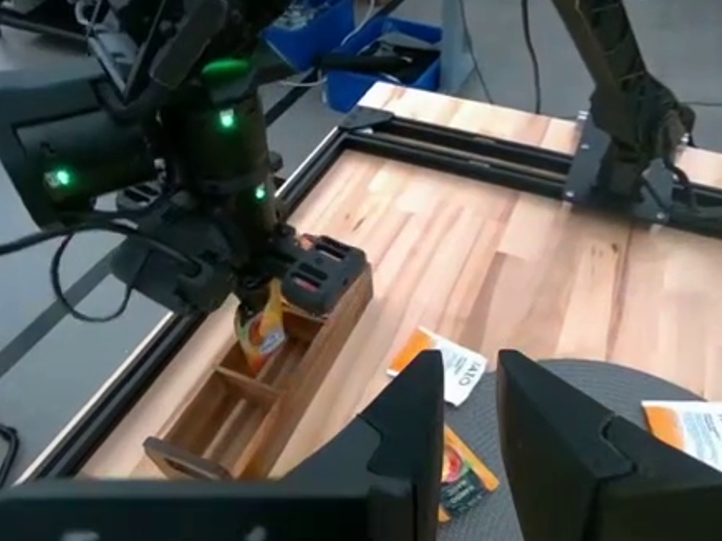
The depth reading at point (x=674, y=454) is 6.0 cm.
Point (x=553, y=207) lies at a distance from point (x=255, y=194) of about 42.3 cm.
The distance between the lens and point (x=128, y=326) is 166.4 cm.
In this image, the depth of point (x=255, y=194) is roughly 34.9 cm.
